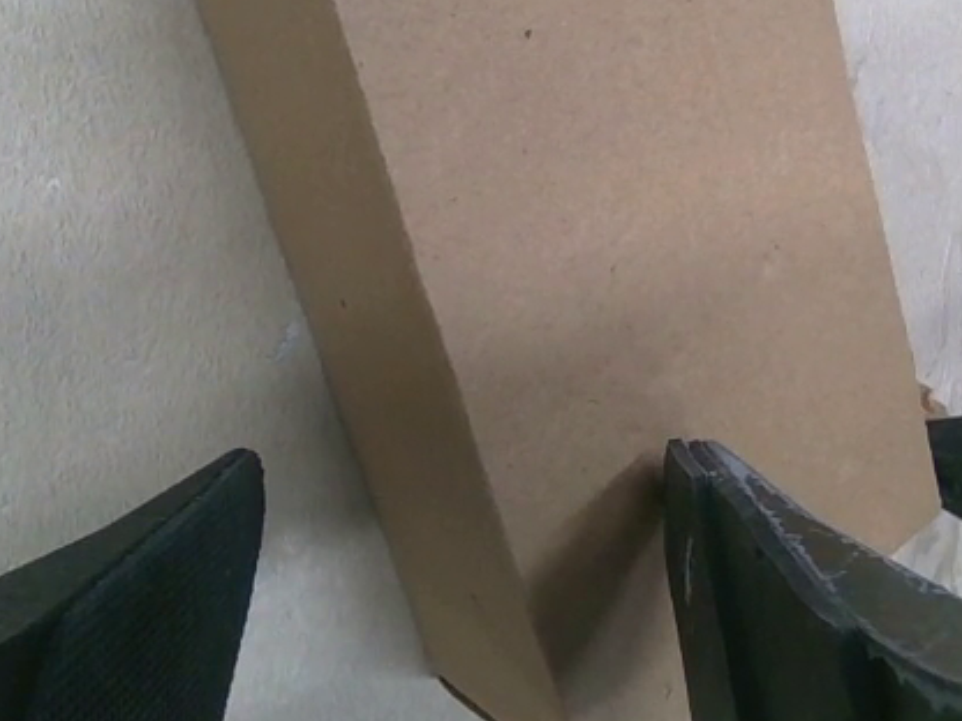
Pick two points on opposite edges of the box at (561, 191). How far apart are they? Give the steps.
Actual span ~ 9.8 cm
Edge pixels: (296, 283), (847, 93)
Span in the image = sqrt((847 - 296)**2 + (283 - 93)**2) = 583 px
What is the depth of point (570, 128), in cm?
13.9
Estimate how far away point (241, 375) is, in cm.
16.7
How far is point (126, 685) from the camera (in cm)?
9.6
